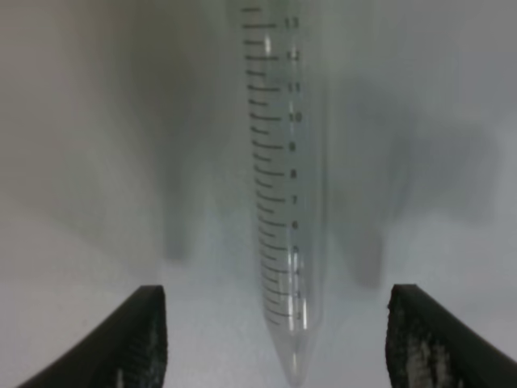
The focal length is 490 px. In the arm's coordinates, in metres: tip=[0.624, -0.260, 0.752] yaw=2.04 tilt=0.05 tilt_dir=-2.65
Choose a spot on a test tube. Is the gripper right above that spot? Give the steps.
Test tube: at (283, 202)
Going straight down, the gripper lands at: (273, 283)
Gap right in the image ≈ 0.002 m
Gap up in the image ≈ 0.024 m
Image right, in the arm's axes = (cos(yaw), sin(yaw)) = (cos(2.04), sin(2.04)) = (-0.452, 0.892)
Image up, in the arm's axes = (-sin(yaw), cos(yaw)) = (-0.892, -0.452)
Move = gap right * image right + gap up * image up = 0.002 * (-0.452, 0.892) + 0.024 * (-0.892, -0.452) = (-0.022, -0.009) m
Goal = tip + move = (0.624, -0.260) + (-0.022, -0.009) = (0.602, -0.269) m
Distance to move = sqrt((-0.022)^2 + (-0.009)^2) = 0.024 m
Lined up (within 0.02 m)? 0.024 >= 0.02, so no
